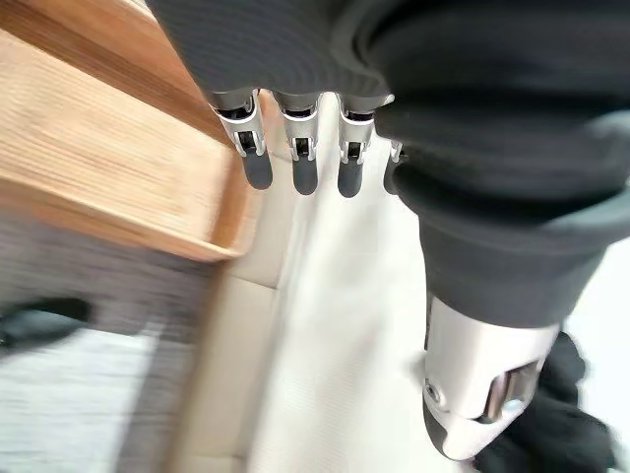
Depth of the point at (304, 144) from the viewer?
Options: 11.0 inches | 6.2 inches
Answer: 6.2 inches
is the point at (170, 375) closer than 40 inches to the camera
Options: Yes | No
Answer: Yes
If I'm looking through this camera, how far away is the point at (179, 370)?
Options: 32.6 inches | 22.8 inches | 66.7 inches | 46.7 inches
Answer: 22.8 inches
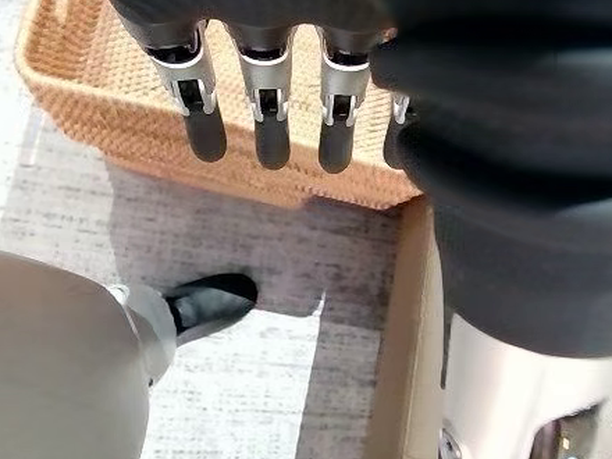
Depth of the point at (130, 253) from the viewer?
Options: 12.7 inches | 22.3 inches
Answer: 22.3 inches
is the point at (173, 447) closer than 11 inches to the camera
Options: Yes | No
Answer: No
If I'm looking through this camera, how far away is the point at (192, 88)?
Options: 9.5 inches | 16.3 inches | 28.1 inches | 5.5 inches
Answer: 5.5 inches
